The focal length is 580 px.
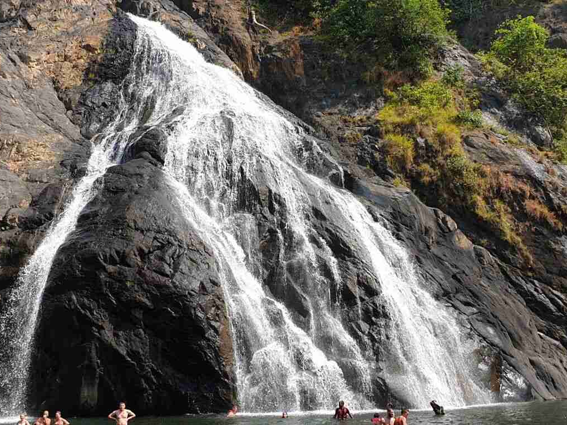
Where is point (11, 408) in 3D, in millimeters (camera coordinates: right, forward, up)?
(-8838, 18675, -6353)

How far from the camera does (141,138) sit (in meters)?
27.8

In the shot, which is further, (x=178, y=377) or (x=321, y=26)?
(x=321, y=26)

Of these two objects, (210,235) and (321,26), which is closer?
(210,235)

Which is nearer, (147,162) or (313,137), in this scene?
(147,162)

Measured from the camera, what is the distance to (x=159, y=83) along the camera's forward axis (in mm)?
36021

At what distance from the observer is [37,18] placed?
126ft

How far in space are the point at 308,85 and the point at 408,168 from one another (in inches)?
472

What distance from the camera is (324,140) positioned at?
123 feet

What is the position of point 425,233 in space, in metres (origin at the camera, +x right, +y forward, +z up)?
(7.32, 29.96, -1.11)

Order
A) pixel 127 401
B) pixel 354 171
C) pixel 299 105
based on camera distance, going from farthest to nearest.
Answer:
pixel 299 105 → pixel 354 171 → pixel 127 401

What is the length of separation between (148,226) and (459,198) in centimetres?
2067

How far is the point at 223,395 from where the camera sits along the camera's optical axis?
19.0 meters

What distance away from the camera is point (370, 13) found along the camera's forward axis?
4526cm

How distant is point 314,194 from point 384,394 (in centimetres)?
1017

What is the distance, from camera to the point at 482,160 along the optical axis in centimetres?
3655

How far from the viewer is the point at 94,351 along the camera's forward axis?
61.1 ft

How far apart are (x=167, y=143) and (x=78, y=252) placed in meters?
9.03

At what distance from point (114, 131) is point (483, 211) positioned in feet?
71.7

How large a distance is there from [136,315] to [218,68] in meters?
24.9

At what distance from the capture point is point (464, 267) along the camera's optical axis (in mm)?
29334

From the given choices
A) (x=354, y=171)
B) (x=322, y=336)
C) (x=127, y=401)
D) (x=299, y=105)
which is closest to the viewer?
(x=127, y=401)

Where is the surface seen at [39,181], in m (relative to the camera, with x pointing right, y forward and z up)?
(-11.53, 27.22, 1.49)
